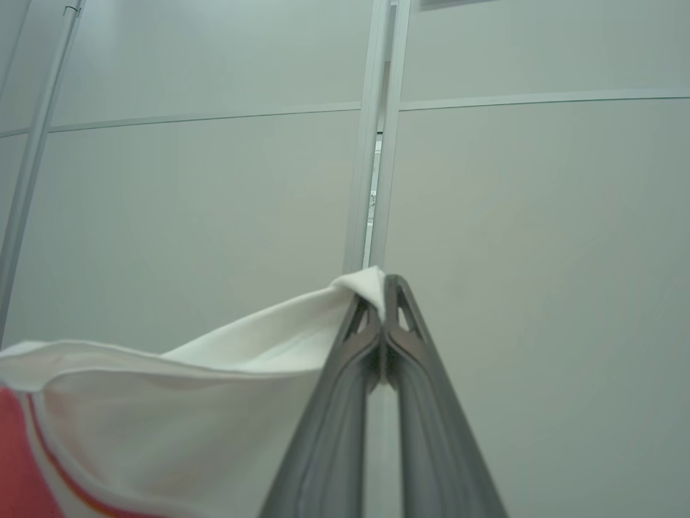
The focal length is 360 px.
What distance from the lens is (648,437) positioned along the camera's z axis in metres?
0.406

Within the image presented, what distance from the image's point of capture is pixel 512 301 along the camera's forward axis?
1.595 feet

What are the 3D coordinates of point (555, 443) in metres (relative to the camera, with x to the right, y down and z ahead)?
(0.277, 0.243, 0.443)

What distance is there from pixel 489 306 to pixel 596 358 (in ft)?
0.491

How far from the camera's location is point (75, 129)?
78.9 centimetres

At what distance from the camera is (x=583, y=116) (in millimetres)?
485

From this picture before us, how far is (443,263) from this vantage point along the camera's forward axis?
0.524 m

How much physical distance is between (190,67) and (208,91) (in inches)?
2.91

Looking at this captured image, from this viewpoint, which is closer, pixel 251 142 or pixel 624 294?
pixel 624 294

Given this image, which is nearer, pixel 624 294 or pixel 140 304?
pixel 624 294

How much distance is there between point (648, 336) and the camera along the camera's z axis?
42.1 centimetres

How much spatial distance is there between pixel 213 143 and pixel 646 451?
2.684ft

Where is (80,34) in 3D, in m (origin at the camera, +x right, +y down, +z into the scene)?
(-0.603, -0.510, 0.822)

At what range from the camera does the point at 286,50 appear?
0.654 meters

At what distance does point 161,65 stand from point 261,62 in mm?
229

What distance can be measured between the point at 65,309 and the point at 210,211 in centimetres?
37.8

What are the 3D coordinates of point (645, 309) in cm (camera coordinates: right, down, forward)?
(39.0, 6.5, 42.7)

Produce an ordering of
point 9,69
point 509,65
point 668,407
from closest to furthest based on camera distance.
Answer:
1. point 668,407
2. point 509,65
3. point 9,69

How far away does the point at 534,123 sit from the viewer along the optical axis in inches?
19.91

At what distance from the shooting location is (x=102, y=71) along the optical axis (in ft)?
2.571

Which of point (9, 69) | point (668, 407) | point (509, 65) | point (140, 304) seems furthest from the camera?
point (9, 69)

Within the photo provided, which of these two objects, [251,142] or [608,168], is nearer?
[608,168]

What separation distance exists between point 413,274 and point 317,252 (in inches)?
6.55
